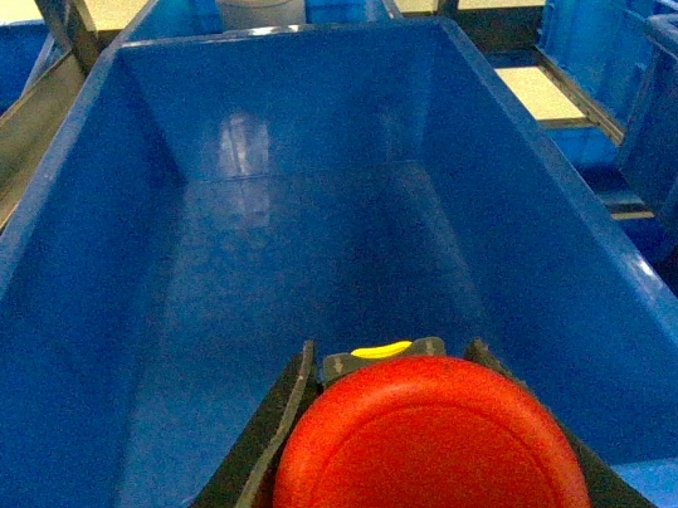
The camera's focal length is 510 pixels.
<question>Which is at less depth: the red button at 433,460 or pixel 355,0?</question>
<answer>the red button at 433,460</answer>
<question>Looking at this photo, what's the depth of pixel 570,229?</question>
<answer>30.3 cm</answer>
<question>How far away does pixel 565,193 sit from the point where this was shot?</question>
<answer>30.8 cm</answer>
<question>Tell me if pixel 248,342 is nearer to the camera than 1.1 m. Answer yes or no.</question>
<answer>yes</answer>
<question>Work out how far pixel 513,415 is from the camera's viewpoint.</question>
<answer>6.6 cm</answer>
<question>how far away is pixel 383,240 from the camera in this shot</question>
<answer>53.8 cm</answer>
